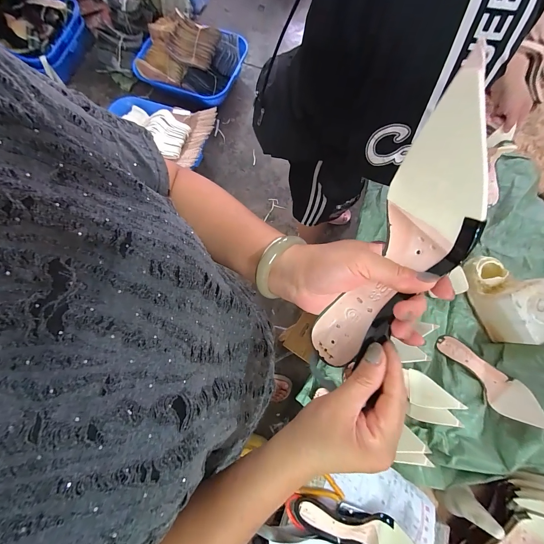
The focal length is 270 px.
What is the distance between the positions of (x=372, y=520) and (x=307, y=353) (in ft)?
1.49

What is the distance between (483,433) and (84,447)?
2.297 ft

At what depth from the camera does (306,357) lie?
2.961 ft

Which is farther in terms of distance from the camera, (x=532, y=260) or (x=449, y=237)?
(x=532, y=260)

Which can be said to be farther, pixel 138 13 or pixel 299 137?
pixel 138 13

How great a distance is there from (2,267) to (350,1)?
0.51 metres

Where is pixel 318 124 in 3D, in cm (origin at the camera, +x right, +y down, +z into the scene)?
(10.0, -31.5, 58.3)

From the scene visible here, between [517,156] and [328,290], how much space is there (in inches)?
36.02

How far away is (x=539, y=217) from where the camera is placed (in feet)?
2.26

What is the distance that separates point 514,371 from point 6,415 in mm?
798

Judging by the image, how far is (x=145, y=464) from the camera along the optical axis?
6.20 inches

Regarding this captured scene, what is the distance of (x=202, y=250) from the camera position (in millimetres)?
234

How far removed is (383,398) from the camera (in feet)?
0.68

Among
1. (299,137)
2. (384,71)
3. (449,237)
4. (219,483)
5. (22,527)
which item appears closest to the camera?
(22,527)

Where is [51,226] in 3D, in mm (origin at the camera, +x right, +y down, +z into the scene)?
(-122, -25, 155)

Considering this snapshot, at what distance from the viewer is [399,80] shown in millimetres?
450

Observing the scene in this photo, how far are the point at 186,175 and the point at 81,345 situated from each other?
0.807ft

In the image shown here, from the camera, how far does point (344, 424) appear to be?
0.20 metres

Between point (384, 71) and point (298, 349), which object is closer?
point (384, 71)

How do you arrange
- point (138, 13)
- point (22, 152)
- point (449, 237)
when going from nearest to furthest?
1. point (22, 152)
2. point (449, 237)
3. point (138, 13)

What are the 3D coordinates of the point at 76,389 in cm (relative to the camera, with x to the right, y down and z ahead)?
(-10.4, 6.3, 14.8)

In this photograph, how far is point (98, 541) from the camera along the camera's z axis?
0.14 metres

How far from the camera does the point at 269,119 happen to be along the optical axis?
2.090 feet
